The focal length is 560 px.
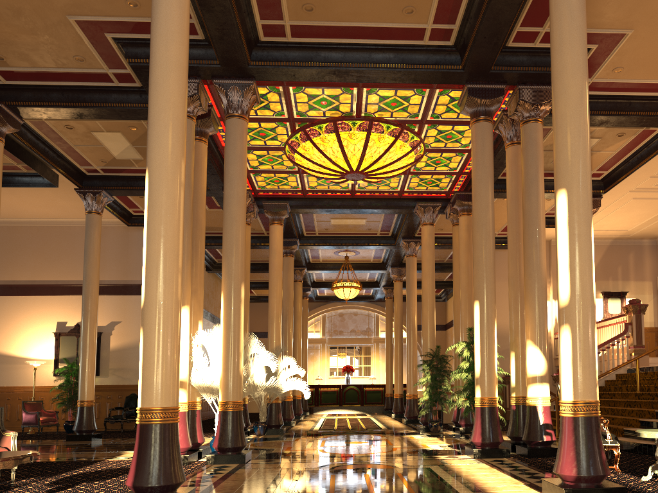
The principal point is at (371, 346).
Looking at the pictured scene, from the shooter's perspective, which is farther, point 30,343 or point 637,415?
point 30,343

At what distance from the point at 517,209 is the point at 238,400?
18.6ft

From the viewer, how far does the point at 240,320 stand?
854 centimetres

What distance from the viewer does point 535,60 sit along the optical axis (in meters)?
8.56

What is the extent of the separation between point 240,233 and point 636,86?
717 cm

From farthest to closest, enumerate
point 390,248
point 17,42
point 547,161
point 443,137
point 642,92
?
point 390,248
point 547,161
point 443,137
point 642,92
point 17,42

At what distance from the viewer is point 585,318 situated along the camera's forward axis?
17.2 feet

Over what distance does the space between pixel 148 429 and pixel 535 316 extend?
6.04 m

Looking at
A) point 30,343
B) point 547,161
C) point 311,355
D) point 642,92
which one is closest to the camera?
point 642,92

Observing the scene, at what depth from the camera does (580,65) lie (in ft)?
17.9

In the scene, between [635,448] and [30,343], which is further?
[30,343]

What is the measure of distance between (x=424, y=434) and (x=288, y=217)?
7108mm

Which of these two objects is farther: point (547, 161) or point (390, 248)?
point (390, 248)

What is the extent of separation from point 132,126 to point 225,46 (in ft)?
12.8

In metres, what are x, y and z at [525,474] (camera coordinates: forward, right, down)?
(6.77, 1.87, 1.56)

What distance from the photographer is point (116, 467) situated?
8076 millimetres

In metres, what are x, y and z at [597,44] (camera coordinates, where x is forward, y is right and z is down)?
(8.42, 3.32, -4.54)

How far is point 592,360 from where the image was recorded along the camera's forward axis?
524 centimetres

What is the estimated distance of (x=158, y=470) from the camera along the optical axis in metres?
4.89

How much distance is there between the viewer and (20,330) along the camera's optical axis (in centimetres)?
1643

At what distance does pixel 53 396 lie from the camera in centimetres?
1632

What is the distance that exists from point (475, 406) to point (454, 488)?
2932 millimetres

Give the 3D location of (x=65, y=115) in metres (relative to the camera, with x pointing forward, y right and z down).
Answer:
(9.72, -5.41, -4.01)
